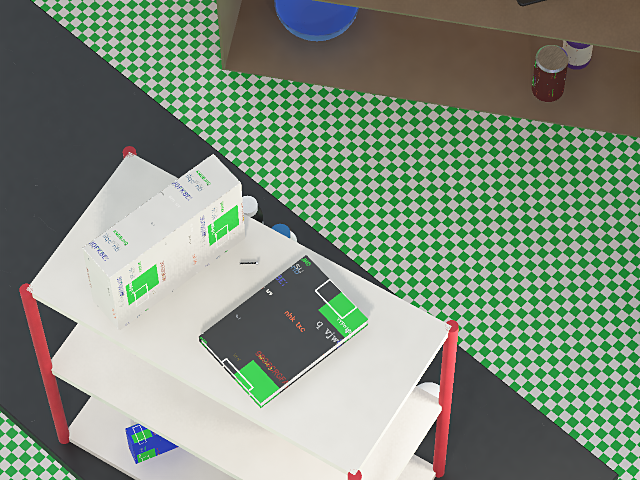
Question: What's the camera depth reading for the box near [165, 241]? Answer in meters. Answer in a sentence.
Answer: The camera sees the box near [165, 241] at a depth of 3.00 m.

Question: The book near [283, 331] or point [119, 419], which one's closer? Answer in a sentence.
Answer: In this photo, of point [119, 419] and the book near [283, 331], the one closer to the camera is the book near [283, 331].

Question: Are the camera and point [191, 461] separated by more than 2 m? (yes/no)
Answer: Yes.

Question: Work out how far the box near [165, 241] is from point [72, 239]. Answer in meters. Answer in a sentence.
Answer: A straight line from the box near [165, 241] to point [72, 239] would be 0.21 m long.

Question: Point [72, 239]: more than 5 m from the lens or not? (yes/no)
Answer: No.

Question: Is point [359, 362] further away from the camera than point [247, 199]? (yes/no)
Answer: No.

